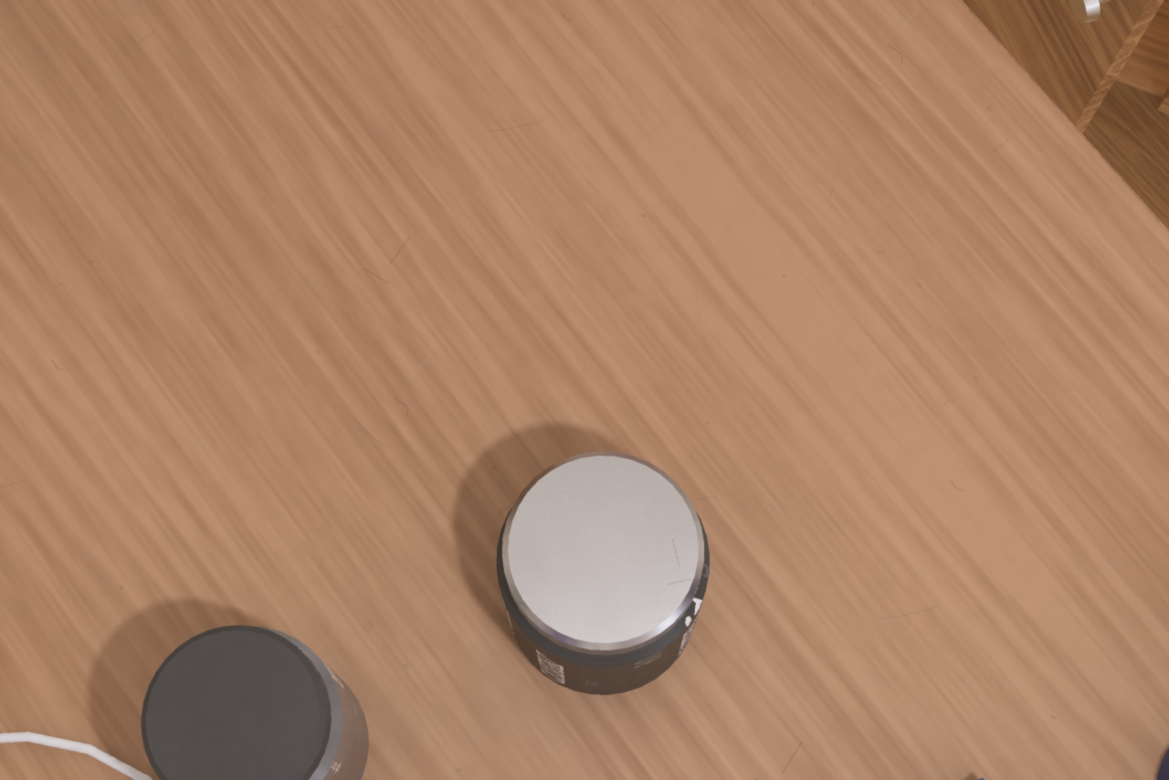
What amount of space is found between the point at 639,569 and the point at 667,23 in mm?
263

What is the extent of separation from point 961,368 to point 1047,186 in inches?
3.30

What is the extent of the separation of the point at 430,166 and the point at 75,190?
140 mm

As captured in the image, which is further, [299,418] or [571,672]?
[299,418]

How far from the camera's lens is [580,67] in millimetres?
751

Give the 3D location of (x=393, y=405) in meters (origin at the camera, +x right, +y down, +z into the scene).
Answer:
(-0.073, 0.006, 0.713)

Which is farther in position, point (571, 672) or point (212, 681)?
point (571, 672)

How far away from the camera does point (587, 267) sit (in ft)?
2.388

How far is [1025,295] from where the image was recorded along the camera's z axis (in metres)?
0.724

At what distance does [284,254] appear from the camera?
2.395 ft

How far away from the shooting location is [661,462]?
706 millimetres

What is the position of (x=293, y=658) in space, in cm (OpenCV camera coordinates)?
(-9.1, 8.4, 58.7)

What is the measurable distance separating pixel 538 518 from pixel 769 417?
0.145m

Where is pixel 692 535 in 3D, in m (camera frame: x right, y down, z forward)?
(0.034, 0.046, 0.595)

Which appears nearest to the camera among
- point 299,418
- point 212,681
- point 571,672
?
point 212,681

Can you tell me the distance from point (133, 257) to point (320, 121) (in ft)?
0.298

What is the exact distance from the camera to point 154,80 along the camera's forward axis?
751 mm

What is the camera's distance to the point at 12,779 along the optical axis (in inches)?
26.57

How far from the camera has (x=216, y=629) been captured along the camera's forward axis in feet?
1.938

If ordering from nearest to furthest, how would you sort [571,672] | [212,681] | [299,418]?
[212,681] → [571,672] → [299,418]

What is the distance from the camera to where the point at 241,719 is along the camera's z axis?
0.582 metres

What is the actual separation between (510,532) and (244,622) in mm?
145
